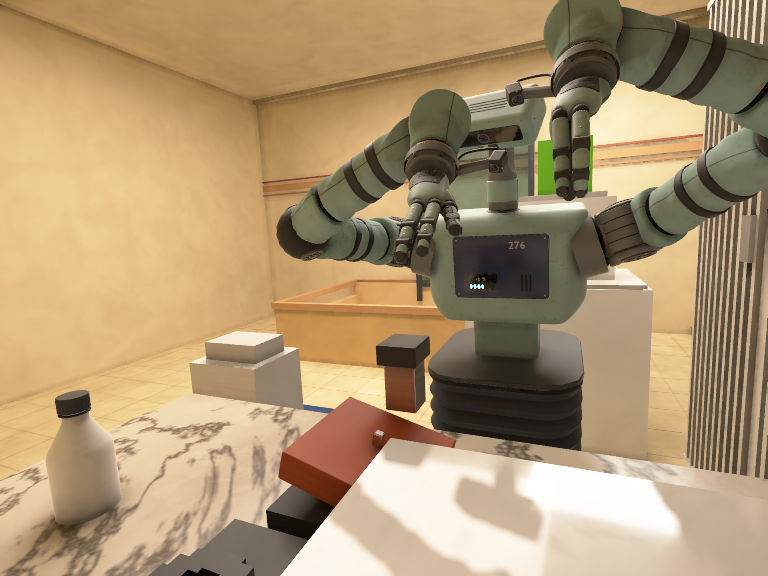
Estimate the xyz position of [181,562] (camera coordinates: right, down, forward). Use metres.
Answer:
(-0.131, 0.178, 0.273)

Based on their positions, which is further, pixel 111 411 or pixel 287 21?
pixel 287 21

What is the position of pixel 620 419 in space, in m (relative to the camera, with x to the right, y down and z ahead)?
(1.171, 0.651, 2.080)

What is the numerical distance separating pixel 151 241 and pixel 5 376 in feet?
5.533

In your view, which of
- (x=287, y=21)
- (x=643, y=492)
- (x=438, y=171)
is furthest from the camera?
(x=287, y=21)

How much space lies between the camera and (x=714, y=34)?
44.1 cm

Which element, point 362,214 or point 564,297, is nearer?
point 564,297

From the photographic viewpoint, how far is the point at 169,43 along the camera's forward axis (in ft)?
12.890

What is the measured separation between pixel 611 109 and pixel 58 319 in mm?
5439

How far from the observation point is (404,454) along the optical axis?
39.9 cm

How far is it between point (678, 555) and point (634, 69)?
0.461 meters

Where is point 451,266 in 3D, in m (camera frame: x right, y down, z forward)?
(0.143, -0.046, 0.893)

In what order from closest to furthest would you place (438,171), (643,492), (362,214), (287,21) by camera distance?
(643,492)
(438,171)
(287,21)
(362,214)

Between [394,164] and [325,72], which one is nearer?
[394,164]

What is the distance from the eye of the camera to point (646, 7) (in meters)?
3.689

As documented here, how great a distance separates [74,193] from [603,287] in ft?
13.676

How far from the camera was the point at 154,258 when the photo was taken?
437.1 cm

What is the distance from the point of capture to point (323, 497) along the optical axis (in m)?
0.388

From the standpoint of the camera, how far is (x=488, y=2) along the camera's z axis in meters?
3.477

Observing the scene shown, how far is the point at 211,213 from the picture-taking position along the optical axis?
506.8 centimetres

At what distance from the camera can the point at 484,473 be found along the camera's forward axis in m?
0.362

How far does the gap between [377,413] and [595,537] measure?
0.264 metres

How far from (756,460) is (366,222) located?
1.280 m
